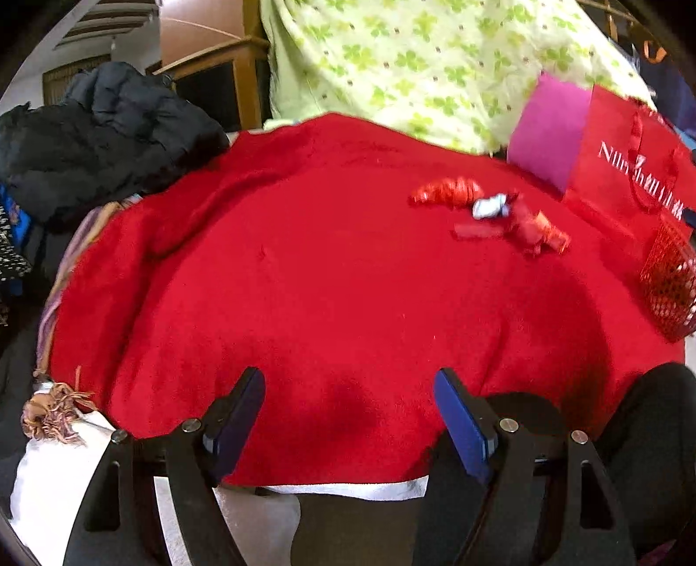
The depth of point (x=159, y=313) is 0.268 m.
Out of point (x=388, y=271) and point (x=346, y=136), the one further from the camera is point (x=346, y=136).
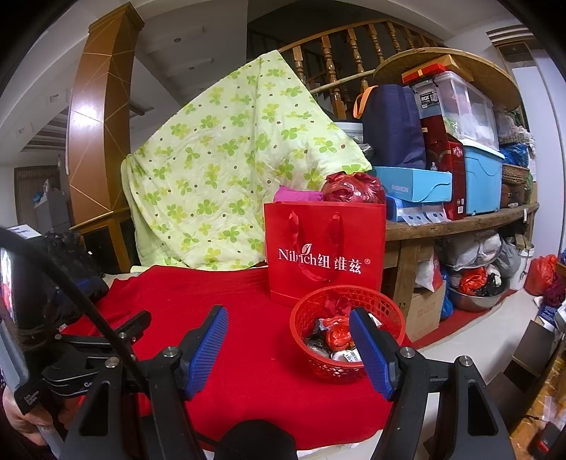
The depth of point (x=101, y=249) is 1.012 m.
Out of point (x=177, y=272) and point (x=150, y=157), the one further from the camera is point (x=150, y=157).
